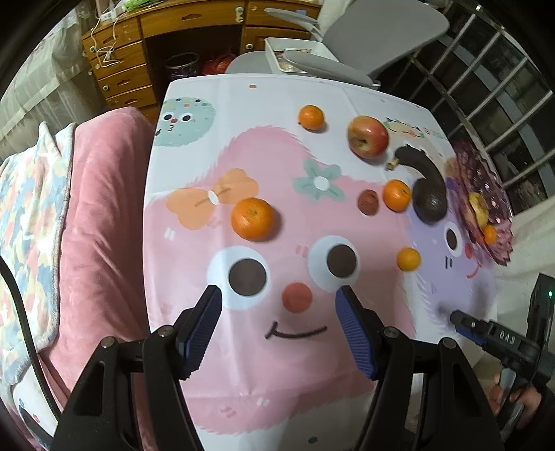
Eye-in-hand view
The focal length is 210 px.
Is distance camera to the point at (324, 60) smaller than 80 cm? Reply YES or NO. YES.
